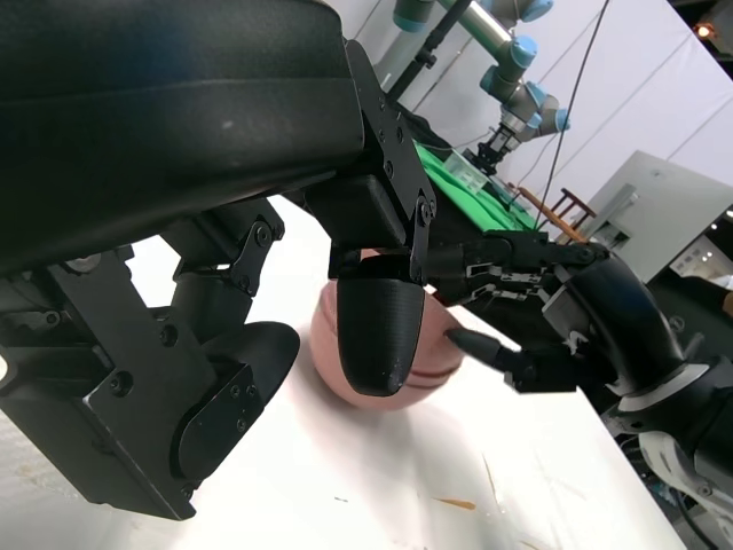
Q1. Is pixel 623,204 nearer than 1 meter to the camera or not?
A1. No.

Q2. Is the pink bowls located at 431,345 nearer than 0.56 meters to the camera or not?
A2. Yes.

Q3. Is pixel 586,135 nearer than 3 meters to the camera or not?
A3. Yes.

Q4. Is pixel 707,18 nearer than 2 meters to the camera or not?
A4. No.

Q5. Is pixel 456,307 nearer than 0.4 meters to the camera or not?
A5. No.

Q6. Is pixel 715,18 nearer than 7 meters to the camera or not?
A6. Yes.

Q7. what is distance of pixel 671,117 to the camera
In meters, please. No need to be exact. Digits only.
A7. 2.1

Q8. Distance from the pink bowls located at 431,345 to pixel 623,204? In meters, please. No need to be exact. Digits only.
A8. 1.6

